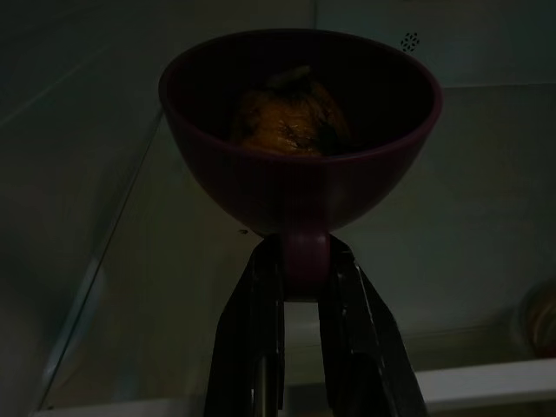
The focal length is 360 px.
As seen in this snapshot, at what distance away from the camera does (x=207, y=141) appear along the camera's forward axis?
0.088 meters

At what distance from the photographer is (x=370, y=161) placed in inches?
3.34

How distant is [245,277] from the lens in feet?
0.284

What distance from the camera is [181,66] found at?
12.8 cm

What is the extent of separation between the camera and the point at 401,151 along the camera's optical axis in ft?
0.299

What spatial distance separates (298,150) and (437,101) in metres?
0.048

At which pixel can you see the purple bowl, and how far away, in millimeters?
(295, 189), 88 millimeters

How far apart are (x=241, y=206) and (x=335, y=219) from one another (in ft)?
0.091

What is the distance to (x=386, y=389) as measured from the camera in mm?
62

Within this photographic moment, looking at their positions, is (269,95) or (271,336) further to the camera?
(269,95)

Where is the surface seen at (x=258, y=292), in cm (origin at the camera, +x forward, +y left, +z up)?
(7.9, 0.5, -1.9)

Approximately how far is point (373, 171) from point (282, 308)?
0.133ft

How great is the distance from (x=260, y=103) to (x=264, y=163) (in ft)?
0.224

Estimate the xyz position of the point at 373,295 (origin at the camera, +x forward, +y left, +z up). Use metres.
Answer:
(0.080, -0.021, -0.020)

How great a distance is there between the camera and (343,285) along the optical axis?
81 millimetres

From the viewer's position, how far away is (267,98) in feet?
0.473

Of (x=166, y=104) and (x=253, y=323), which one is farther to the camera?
(x=166, y=104)

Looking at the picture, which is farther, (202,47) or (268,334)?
(202,47)
